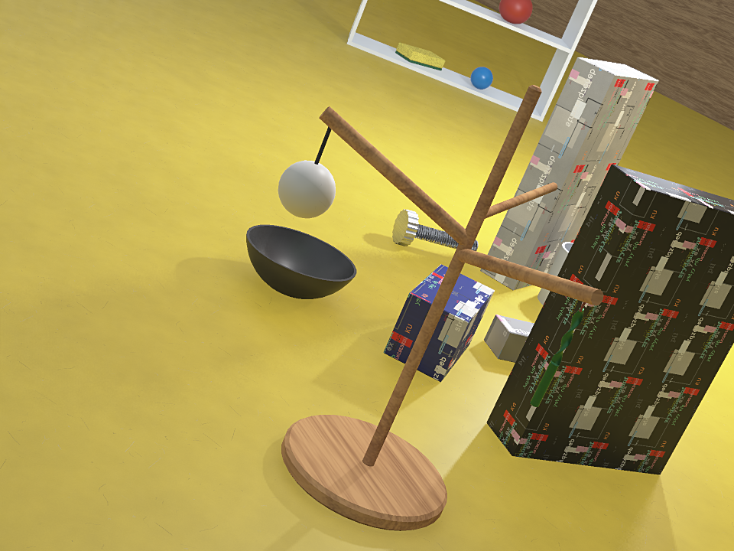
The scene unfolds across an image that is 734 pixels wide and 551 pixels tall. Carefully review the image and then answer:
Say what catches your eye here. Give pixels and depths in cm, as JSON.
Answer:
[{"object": "bowl", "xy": [298, 259], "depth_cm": 125.7}]

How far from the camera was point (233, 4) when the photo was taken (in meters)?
2.661

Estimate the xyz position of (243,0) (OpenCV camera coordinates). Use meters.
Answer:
(-0.306, -0.682, 2.772)

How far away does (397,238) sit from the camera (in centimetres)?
148.7

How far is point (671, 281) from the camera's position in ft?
3.334

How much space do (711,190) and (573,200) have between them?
58.27 inches

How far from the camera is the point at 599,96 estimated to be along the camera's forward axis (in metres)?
1.408

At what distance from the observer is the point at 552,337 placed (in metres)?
1.028

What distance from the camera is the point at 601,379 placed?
104.3 cm

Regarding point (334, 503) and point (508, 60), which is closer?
point (334, 503)

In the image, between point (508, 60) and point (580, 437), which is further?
point (508, 60)

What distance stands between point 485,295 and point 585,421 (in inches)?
8.08

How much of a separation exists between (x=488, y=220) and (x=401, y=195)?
158 millimetres

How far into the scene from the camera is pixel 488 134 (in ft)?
7.920

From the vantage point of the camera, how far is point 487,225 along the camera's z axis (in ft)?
5.732

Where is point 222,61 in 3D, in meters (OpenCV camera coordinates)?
(-0.269, -0.397, 2.076)

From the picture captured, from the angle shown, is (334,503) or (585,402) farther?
(585,402)

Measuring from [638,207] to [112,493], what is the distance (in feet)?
1.632
